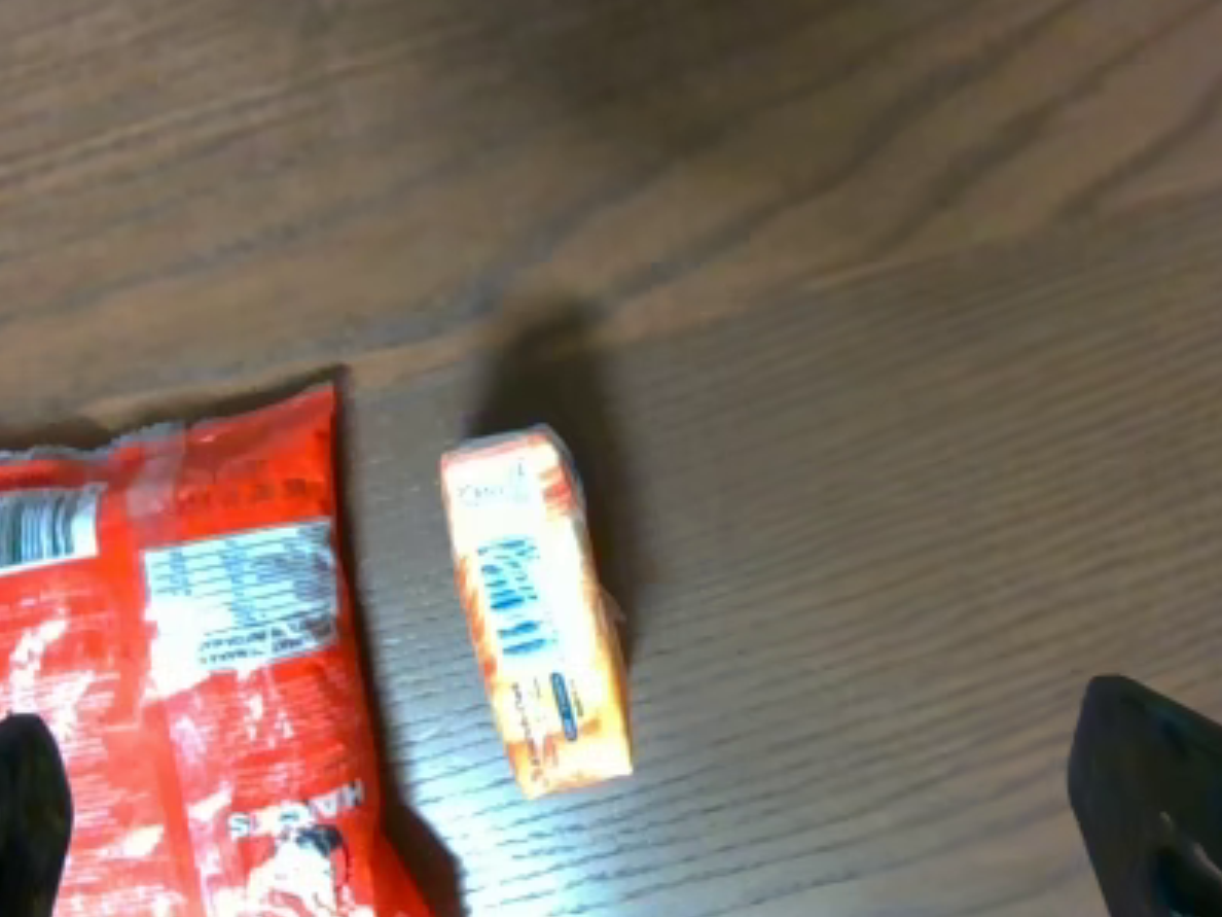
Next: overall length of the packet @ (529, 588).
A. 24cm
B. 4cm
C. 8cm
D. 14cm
C
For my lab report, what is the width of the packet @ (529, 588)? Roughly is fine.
3cm
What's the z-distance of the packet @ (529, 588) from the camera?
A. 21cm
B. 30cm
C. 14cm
A
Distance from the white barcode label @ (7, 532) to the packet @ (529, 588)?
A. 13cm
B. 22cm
A
